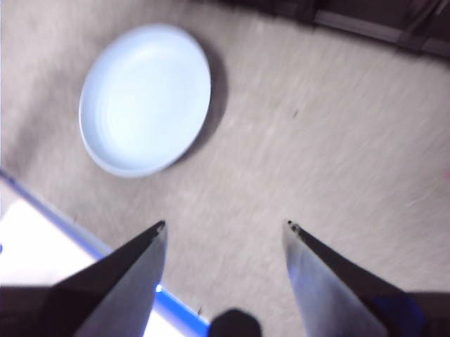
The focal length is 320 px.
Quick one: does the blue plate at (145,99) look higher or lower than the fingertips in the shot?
Higher
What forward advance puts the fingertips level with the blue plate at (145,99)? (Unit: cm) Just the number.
32.3
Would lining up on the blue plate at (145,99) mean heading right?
No
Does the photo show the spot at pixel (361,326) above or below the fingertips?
Below
